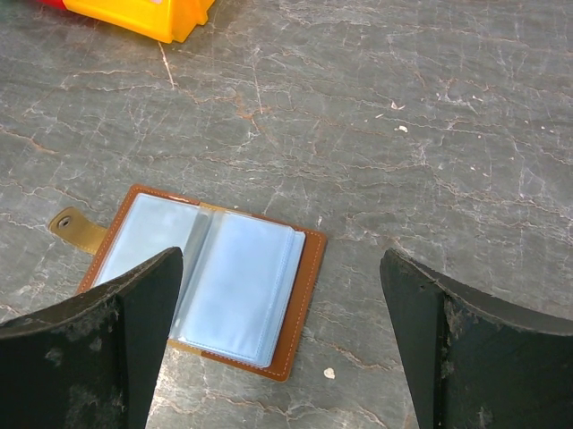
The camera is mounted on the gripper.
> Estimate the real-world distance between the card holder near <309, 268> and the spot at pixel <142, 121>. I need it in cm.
19.8 centimetres
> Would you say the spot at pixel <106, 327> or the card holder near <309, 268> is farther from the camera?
The card holder near <309, 268>
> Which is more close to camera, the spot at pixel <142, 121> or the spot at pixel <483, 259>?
The spot at pixel <483, 259>
